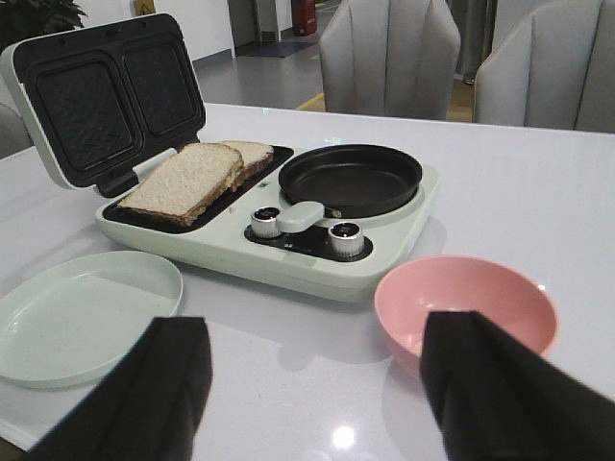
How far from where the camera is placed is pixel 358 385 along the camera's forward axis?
0.38 metres

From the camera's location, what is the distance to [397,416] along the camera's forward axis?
0.35 metres

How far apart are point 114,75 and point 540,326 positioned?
52.7 centimetres

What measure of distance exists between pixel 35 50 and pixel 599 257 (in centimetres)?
62.1

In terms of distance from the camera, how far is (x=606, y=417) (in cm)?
6.7

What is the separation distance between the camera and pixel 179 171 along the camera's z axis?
567 millimetres

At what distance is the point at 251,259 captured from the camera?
17.66 inches

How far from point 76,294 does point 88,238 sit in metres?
0.13

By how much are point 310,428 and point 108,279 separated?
29.4 centimetres

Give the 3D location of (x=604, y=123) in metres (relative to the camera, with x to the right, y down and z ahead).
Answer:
(0.722, -0.231, 1.149)

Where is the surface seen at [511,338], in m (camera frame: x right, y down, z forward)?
(0.040, 0.023, 0.093)

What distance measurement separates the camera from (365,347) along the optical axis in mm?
411

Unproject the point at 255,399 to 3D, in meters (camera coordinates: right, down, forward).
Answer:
(-0.039, 0.141, 0.374)

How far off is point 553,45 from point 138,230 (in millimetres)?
1114

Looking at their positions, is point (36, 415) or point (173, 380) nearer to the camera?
point (173, 380)

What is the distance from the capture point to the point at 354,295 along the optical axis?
41.9 cm

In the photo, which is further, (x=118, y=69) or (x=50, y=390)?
(x=118, y=69)

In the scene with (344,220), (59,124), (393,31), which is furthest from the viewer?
(393,31)

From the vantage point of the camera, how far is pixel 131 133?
60.2cm

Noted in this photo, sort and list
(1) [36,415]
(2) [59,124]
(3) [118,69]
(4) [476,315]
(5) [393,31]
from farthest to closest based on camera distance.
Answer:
(5) [393,31]
(3) [118,69]
(2) [59,124]
(1) [36,415]
(4) [476,315]

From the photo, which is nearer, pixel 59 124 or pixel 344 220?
pixel 344 220

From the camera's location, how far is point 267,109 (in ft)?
3.42

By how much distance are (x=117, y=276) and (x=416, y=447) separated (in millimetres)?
356
